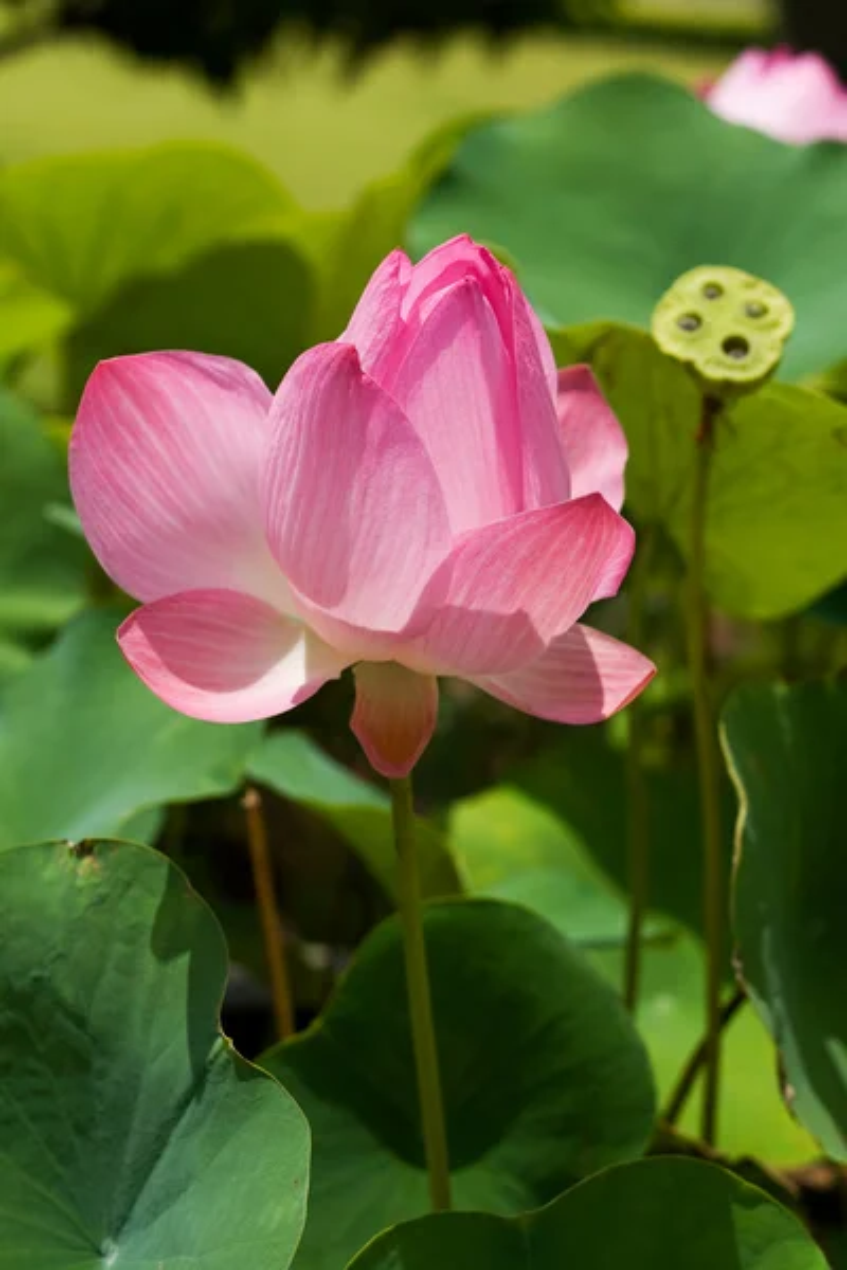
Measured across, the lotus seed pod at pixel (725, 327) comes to 0.05m.
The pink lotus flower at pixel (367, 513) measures 0.16m across.
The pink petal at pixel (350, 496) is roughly 0.05m across.
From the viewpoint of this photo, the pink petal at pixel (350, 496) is 0.71m away.
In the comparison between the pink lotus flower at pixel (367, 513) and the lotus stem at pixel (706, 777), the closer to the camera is the pink lotus flower.
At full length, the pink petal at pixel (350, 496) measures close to 0.09m.
